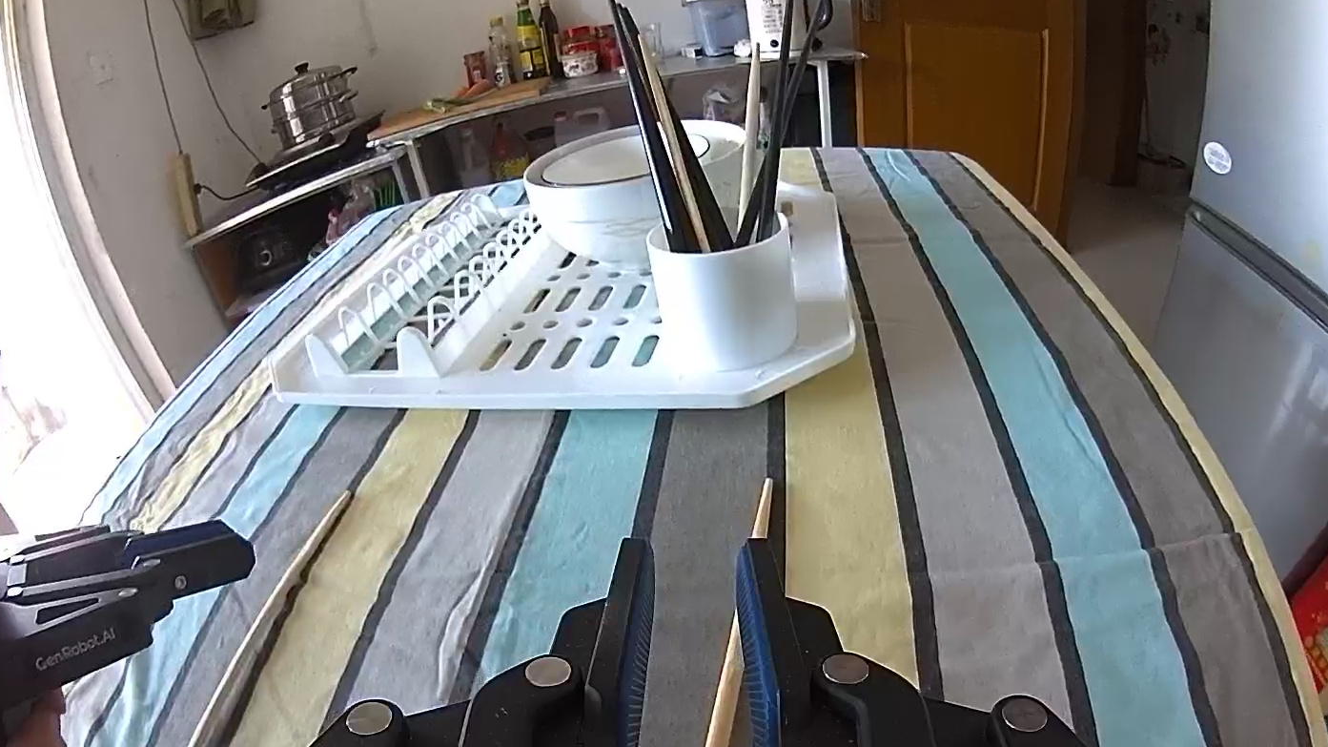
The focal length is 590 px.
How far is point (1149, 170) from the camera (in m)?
2.292
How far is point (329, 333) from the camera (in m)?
0.387
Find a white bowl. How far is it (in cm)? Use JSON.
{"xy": [590, 190], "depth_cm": 31.9}
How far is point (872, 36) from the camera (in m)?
1.237
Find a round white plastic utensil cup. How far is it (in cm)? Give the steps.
Position in the image: (728, 305)
Edge pixels: (658, 302), (795, 288)
Apparent span = √((795 − 658)² + (302 − 288)²) = 138 px
Real span ≈ 6.4 cm
Distance from the camera = focal length × real span ÷ apparent span = 590 × 6.4 ÷ 138 = 27.4 cm
